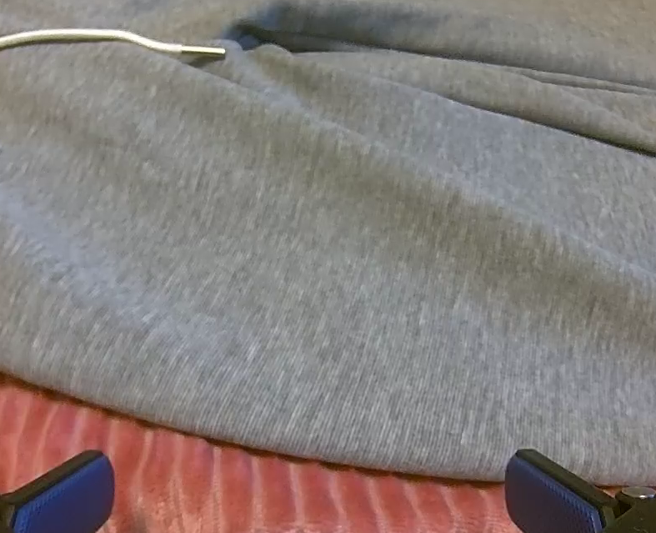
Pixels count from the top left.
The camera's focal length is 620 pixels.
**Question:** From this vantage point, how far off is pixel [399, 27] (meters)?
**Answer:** 0.30 meters.

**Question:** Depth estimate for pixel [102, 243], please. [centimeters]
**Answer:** About 21 centimeters.

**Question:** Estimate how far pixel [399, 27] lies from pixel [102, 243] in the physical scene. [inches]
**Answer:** Just about 7 inches.

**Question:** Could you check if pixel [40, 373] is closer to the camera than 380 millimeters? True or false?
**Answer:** True

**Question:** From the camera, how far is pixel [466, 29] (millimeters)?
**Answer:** That's 297 millimeters.

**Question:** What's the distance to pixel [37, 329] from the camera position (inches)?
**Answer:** Pixel [37, 329] sits about 7 inches away.

